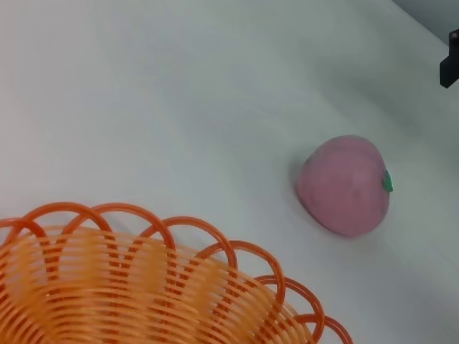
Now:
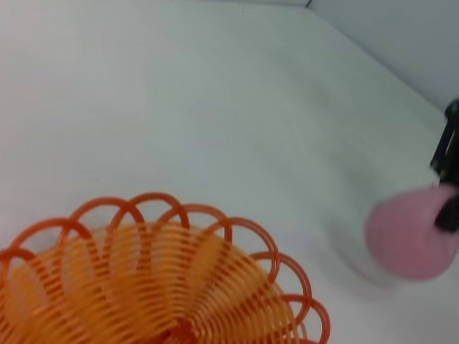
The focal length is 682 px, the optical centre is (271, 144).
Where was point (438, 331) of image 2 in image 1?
[378, 245]
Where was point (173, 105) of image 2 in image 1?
[91, 24]
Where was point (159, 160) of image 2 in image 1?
[79, 95]
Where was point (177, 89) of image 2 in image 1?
[95, 4]
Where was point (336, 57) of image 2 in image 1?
out of view
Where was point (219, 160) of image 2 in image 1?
[146, 86]
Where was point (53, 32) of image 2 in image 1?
out of view
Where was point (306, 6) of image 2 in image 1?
out of view
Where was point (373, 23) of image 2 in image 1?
out of view
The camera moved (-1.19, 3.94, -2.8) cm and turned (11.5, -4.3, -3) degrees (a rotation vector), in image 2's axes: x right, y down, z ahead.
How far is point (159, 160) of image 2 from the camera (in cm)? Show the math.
In image 1: (79, 95)
Lens distortion: small
With the camera's turn undone = (79, 95) rotated by (-11.5, 4.3, 3) degrees = (132, 224)
Shift in y = 224 - 160 = 64 px
Pixels from centre = 224 - 144 = 80 px
Depth = (focal length × move down - pixels from centre × move ahead) / shift = (682 × 3.94 - 80 × (-2.8)) / 64 = (2687.08 - (-224)) / 64 = 2911.08 / 64 = 45.5 cm
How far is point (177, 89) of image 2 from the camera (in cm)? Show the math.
In image 1: (95, 4)
Lens distortion: small
With the camera's turn undone = (95, 4) rotated by (-11.5, 4.3, 3) degrees = (156, 137)
Shift in y = 137 - 89 = 48 px
Pixels from centre = 137 - 144 = -7 px
Depth = (focal length × move down - pixels from centre × move ahead) / shift = (682 × 3.94 - (-7) × (-2.8)) / 48 = (2687.08 - 19.6) / 48 = 2667.48 / 48 = 55.6 cm
